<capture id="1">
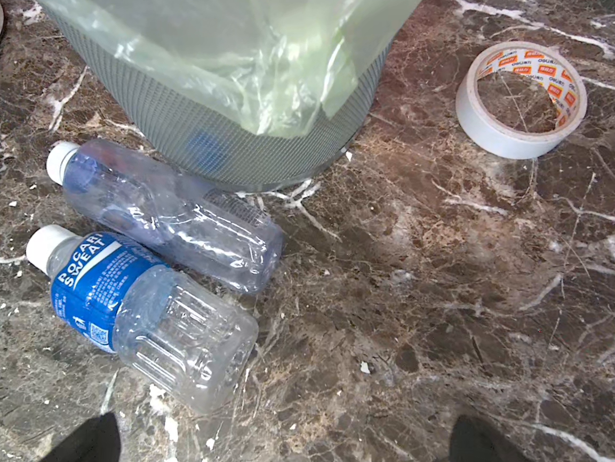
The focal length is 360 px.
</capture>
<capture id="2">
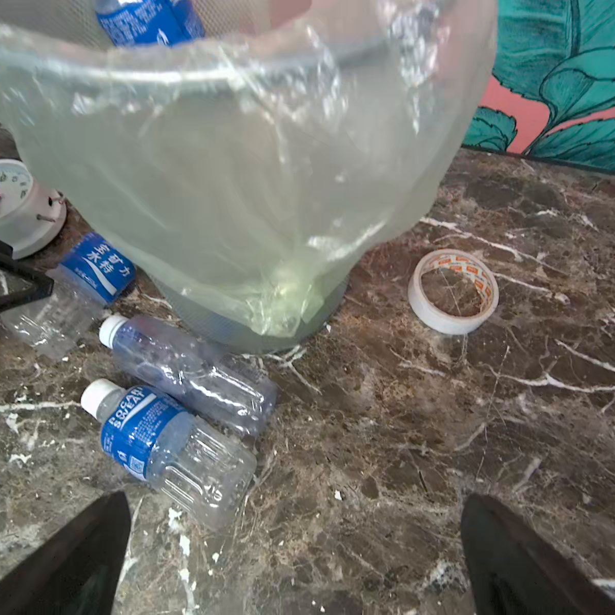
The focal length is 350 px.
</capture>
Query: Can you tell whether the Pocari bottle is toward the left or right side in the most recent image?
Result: Left
